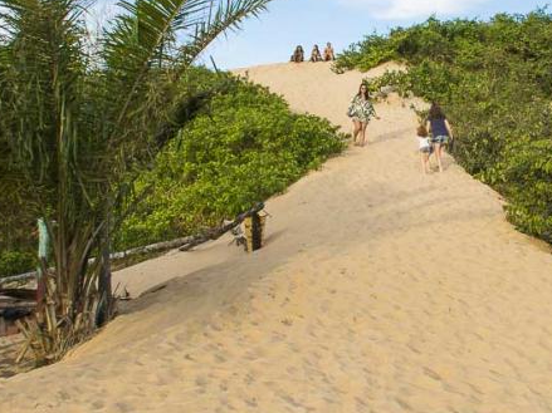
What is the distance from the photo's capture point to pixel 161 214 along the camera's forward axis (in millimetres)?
15923

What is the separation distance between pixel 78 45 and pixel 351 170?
977cm

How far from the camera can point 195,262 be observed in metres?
13.5

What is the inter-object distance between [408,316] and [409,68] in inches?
659

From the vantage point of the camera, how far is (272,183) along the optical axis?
15760 mm

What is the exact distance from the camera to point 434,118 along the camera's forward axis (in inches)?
577

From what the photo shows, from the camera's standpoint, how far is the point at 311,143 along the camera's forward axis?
1748cm

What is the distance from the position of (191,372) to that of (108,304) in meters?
2.56

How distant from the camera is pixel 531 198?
391 inches

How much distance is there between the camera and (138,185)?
59.7 feet

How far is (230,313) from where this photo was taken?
7.93 metres

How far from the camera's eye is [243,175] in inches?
631

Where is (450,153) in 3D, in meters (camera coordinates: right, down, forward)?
(4.07, -1.23, 16.39)

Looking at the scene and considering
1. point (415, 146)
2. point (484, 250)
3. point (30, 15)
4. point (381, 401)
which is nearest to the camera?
point (381, 401)

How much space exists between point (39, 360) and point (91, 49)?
3.10 meters

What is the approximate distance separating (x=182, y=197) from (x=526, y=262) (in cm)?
868

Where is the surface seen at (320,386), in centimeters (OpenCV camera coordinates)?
(36, 141, 576)

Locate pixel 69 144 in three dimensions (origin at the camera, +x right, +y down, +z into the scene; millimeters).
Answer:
(-1835, -569, 6911)

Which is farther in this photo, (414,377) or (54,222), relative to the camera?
(54,222)

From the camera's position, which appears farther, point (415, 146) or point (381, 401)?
point (415, 146)

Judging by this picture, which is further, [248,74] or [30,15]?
[248,74]

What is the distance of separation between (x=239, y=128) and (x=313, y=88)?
7.55 metres

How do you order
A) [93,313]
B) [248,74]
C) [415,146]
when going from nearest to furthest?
[93,313] → [415,146] → [248,74]
